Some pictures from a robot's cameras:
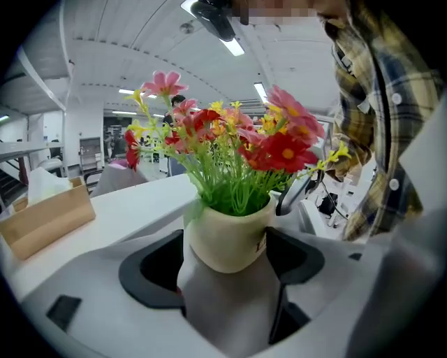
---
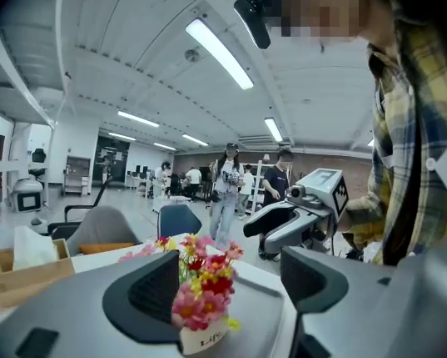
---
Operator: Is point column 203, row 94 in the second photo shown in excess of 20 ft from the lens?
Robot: No
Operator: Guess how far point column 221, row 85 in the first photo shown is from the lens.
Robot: 8.6 ft
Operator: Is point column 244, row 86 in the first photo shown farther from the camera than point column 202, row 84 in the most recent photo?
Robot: Yes
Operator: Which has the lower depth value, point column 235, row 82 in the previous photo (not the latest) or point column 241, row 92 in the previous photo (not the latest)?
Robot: Point column 235, row 82 in the previous photo (not the latest)
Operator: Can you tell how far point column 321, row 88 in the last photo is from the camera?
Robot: 5.0 ft
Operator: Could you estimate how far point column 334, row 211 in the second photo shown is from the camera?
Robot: 0.5 ft
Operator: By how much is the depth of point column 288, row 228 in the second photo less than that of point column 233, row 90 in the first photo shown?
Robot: 9.1 ft
